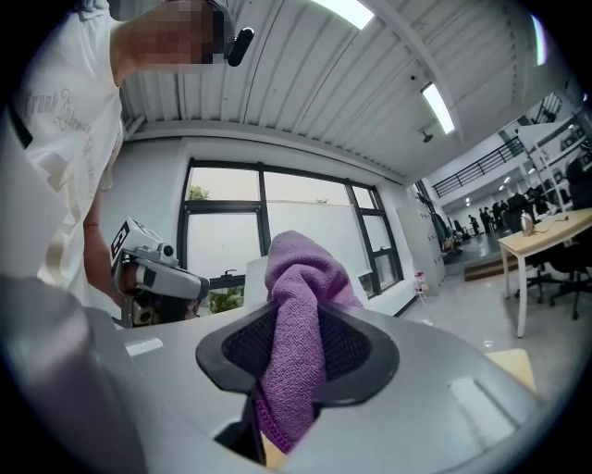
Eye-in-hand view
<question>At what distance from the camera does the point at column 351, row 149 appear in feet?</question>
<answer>7.3ft.</answer>
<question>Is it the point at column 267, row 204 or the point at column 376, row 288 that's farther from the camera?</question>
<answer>The point at column 376, row 288.</answer>
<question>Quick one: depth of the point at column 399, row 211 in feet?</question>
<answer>8.2ft.</answer>
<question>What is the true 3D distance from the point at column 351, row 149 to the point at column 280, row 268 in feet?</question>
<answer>9.2ft.</answer>
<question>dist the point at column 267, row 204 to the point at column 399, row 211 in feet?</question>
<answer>8.4ft.</answer>
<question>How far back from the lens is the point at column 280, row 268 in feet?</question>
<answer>0.4ft.</answer>
